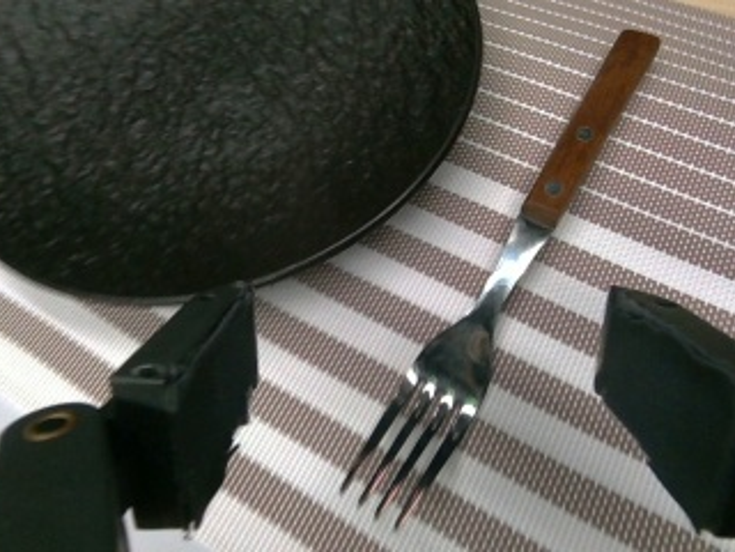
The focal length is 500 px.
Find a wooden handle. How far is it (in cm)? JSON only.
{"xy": [630, 56], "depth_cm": 18.9}
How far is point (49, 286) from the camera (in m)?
0.157
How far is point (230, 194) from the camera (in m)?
0.182
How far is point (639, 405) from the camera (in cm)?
8.6
